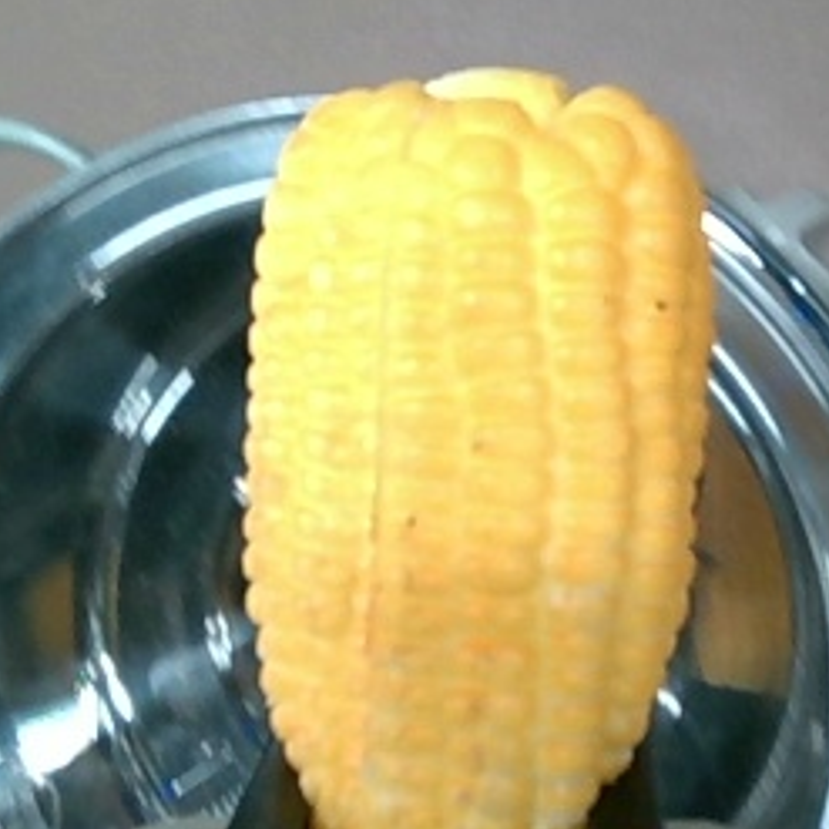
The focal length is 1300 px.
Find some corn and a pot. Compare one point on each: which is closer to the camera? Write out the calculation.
Corn: at (488, 286), depth ≈ 12.4 cm
Pot: at (8, 746), depth ≈ 28.5 cm
Comparison: 12.4 < 28.5
Closer to the camera: corn
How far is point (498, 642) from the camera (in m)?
0.123
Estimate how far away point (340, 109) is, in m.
0.134
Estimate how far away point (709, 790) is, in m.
0.279
